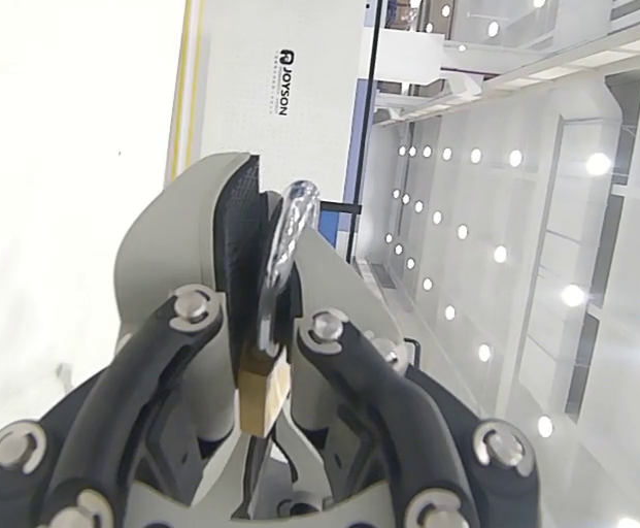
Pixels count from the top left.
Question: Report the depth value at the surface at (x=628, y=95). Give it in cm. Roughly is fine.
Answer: 575

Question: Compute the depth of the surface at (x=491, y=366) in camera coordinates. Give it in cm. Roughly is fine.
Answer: 804

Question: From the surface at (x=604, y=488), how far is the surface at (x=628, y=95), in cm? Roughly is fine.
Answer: 475

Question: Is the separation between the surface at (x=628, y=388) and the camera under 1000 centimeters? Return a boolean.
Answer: True

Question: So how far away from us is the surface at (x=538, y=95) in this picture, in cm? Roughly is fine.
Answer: 683

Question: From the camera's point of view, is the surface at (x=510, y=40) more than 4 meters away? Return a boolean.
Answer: True

